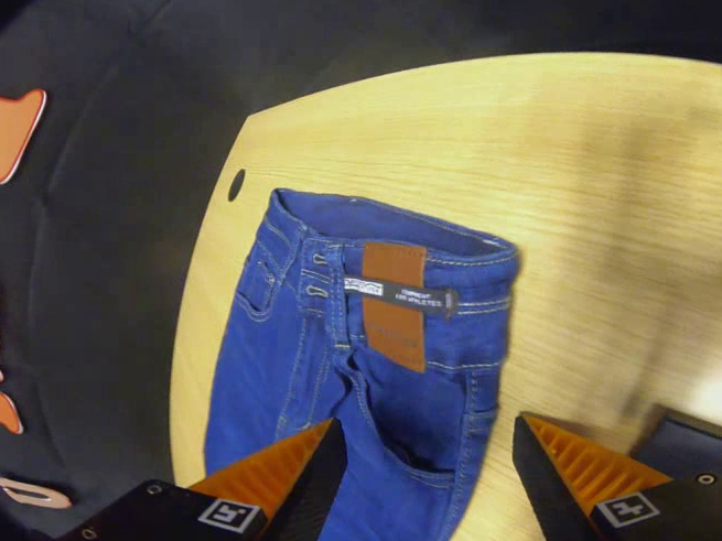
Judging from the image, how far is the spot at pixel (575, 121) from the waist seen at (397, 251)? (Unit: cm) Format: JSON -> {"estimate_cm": 11.4}
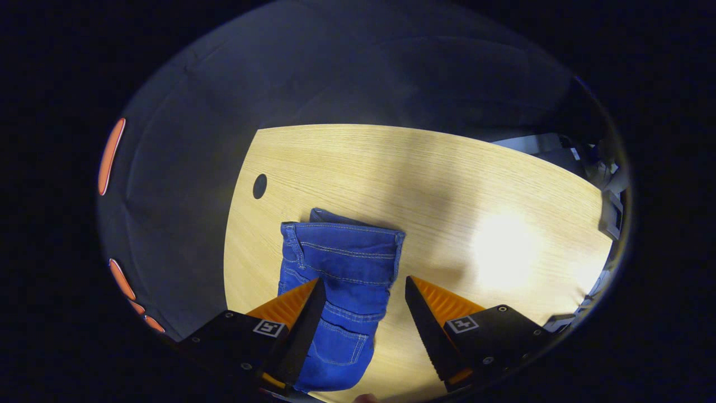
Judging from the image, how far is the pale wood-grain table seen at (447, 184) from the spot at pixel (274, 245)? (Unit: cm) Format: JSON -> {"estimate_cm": 25.9}
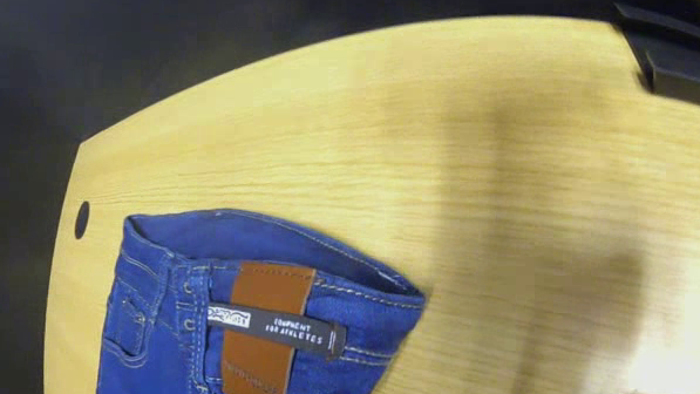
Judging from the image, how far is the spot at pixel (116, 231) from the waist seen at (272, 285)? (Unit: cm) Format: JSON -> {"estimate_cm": 24.9}
